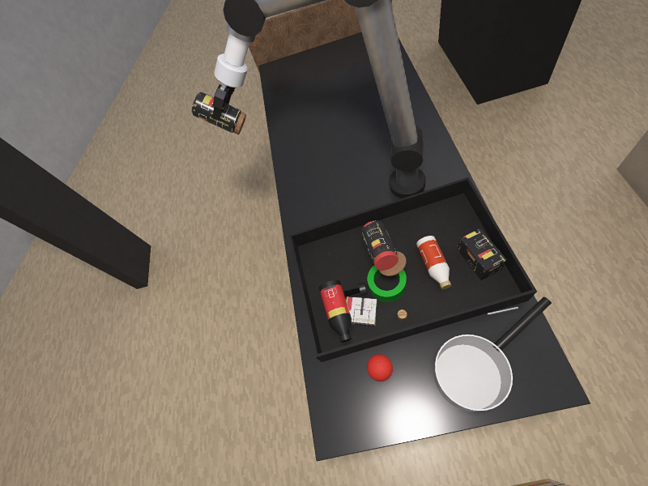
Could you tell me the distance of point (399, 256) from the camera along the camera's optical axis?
101.9 cm

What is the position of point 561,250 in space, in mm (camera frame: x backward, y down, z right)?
(-1624, 36, 1113)

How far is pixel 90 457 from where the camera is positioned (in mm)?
1634

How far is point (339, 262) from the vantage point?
3.703 ft

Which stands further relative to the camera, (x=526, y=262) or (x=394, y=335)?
(x=526, y=262)

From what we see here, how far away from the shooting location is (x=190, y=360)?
1.756 meters

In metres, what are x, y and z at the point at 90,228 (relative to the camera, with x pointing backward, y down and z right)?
(-1.700, -0.069, -1.145)

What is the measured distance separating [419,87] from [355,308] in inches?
38.54

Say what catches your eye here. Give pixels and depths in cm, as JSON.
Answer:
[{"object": "bolt", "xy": [358, 290], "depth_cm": 104.1}, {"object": "bottle", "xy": [434, 261], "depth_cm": 100.2}, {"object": "jar", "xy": [228, 115], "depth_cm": 99.6}]

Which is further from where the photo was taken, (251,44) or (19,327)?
(19,327)

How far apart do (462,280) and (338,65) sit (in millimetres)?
1157

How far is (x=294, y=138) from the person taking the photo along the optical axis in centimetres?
144.2

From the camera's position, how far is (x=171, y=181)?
7.867 ft

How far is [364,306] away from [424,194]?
15.90 inches

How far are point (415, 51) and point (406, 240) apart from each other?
1989mm

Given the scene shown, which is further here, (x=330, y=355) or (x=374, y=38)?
(x=330, y=355)

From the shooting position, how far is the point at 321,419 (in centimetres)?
92.6

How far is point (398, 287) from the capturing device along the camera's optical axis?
0.997 meters
